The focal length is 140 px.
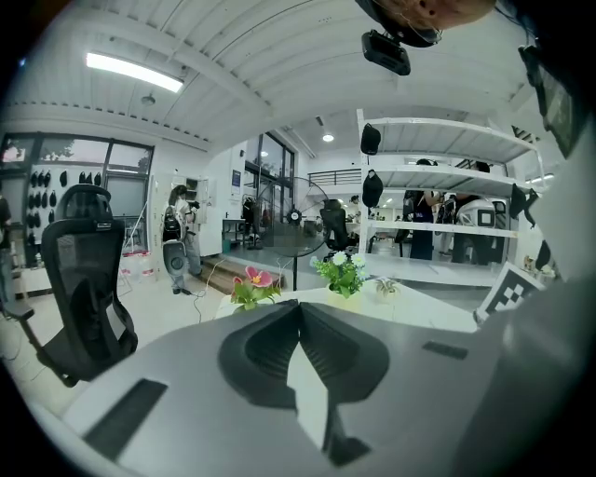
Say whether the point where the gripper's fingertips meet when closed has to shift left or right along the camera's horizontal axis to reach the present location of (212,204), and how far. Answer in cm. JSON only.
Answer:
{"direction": "left", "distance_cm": 197.0}

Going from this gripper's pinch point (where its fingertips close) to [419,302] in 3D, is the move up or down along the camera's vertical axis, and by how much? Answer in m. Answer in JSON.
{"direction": "down", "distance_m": 0.172}

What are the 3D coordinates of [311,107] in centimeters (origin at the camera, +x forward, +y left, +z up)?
(157.0, -19.0, 182.3)

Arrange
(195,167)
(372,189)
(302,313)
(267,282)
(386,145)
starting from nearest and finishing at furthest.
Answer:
(302,313) → (267,282) → (372,189) → (386,145) → (195,167)

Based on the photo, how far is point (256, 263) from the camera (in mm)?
2387

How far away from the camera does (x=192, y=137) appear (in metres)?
2.25

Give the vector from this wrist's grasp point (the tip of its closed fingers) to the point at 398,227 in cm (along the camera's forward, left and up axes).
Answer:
(77.2, -70.8, 11.4)

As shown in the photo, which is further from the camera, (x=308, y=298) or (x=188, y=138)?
(x=188, y=138)

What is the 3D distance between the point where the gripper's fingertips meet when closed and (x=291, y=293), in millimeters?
389

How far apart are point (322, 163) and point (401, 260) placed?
710.7 cm

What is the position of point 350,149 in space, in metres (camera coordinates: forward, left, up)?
(6.149, -2.632, 4.356)

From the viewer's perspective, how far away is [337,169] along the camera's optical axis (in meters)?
6.65

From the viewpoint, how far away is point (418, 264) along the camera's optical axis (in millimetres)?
1103

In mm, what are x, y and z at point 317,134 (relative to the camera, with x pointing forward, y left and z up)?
(5500, -857, 4594)

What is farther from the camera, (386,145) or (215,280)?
(215,280)

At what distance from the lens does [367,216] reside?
96.0 cm

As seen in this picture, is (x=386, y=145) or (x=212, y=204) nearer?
(x=386, y=145)

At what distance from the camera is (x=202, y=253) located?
2530mm

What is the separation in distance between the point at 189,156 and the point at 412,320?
154.03 inches

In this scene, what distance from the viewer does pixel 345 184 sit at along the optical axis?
256.73 inches

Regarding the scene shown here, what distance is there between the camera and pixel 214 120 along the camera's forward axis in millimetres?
1933

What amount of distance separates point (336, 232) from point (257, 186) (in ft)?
11.84

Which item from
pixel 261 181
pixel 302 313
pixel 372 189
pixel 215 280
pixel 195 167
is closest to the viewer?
pixel 302 313

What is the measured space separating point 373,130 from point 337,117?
5057mm

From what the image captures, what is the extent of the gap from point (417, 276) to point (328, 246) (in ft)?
5.18

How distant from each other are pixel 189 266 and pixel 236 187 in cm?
250.2

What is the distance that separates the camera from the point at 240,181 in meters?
3.76
